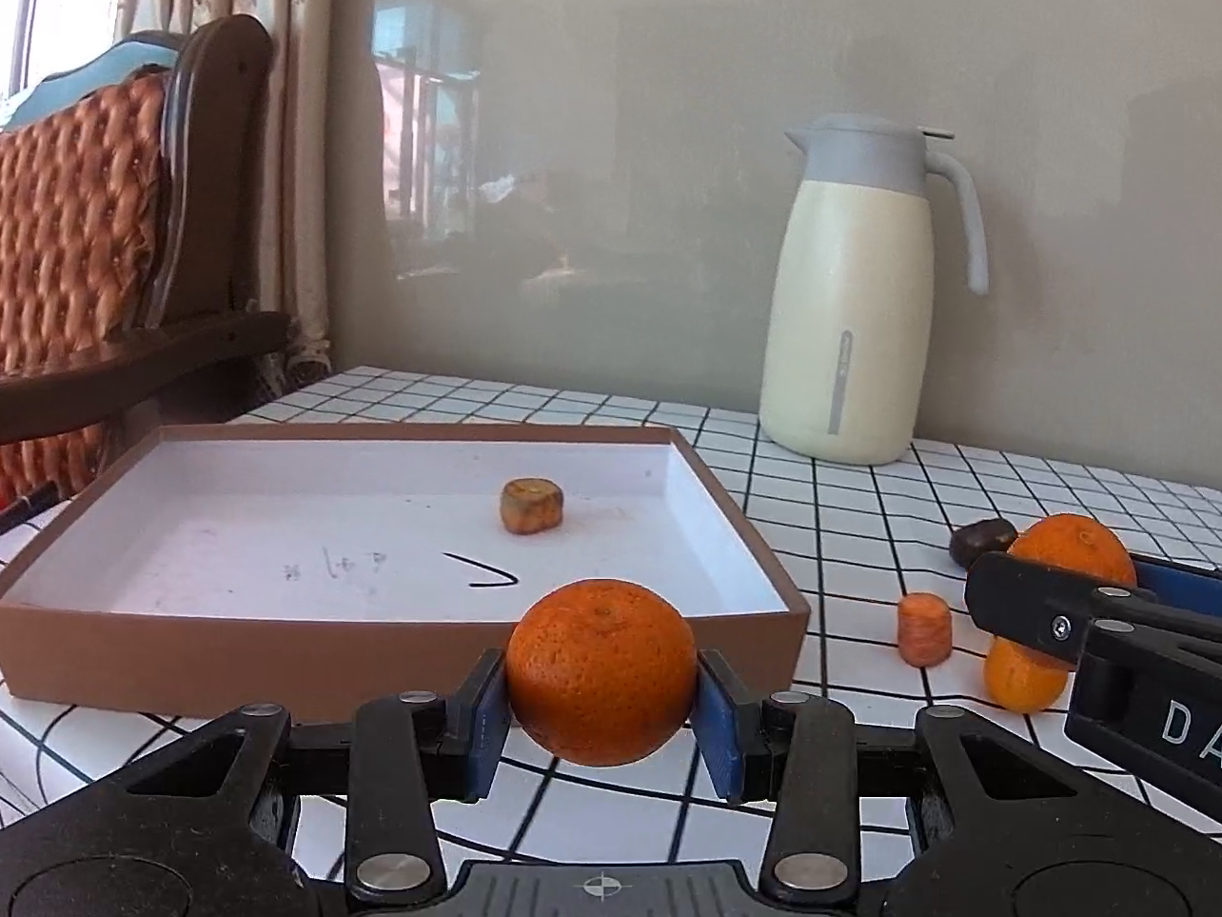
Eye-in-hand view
Is the list [the orange seen at (601, 672), the cream jug] already sorted by image x from largest to smallest, with x growing rightward?
no
Which wording, farther from or closer to, turns 'the orange seen at (601, 672) is ___ the lens than the short carrot chunk' into an incorrect statement?
farther from
From the camera's view, the space between the orange seen at (601, 672) and the cream jug lies on which side of the orange seen at (601, 672), right or left?
right
Working up from the photo's lower edge, would the cream jug be met sooner than the short carrot chunk?
no
With +z pointing forward from the camera, does the short carrot chunk have the lesser z coordinate compared with the orange seen at (601, 672)?
no
Would you be wrong to say the box seen at (375, 655) is in neither the centre nor the left of the picture?
yes
